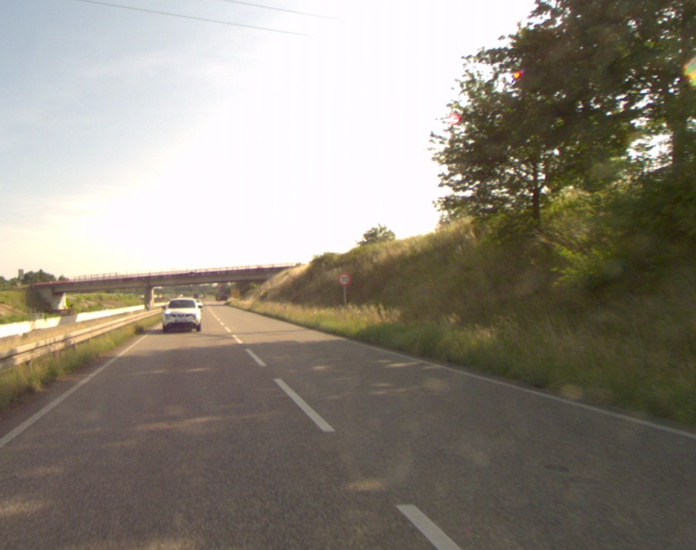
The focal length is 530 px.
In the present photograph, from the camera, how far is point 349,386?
32.1 feet

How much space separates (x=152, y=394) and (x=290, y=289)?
56.0 meters

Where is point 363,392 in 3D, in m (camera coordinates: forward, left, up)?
(9.19, -0.15, -1.96)

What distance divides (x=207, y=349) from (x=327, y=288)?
2837 cm

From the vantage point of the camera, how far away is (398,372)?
11626 mm

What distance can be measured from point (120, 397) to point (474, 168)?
16.7 metres

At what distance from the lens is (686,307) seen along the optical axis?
12956 millimetres

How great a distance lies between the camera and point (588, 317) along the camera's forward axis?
15.2 meters

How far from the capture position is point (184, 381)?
32.7ft

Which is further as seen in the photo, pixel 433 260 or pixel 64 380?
pixel 433 260

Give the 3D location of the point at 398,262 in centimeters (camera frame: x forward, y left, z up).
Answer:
(3631, -266, 75)

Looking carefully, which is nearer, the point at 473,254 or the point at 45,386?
the point at 45,386

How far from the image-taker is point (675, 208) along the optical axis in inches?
551

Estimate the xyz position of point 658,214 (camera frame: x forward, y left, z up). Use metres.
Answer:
(14.11, -6.31, 1.26)

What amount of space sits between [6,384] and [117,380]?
2.81 m

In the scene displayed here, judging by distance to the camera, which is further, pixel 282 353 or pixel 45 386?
pixel 282 353

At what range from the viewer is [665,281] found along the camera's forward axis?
1417 centimetres

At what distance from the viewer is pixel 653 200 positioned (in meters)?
14.3

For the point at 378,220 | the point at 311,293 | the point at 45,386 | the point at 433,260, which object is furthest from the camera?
the point at 378,220

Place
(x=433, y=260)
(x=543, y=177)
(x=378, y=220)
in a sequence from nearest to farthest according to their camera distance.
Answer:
(x=543, y=177)
(x=433, y=260)
(x=378, y=220)

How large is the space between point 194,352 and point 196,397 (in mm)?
6842

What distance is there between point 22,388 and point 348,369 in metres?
6.73

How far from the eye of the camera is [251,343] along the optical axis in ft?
58.3
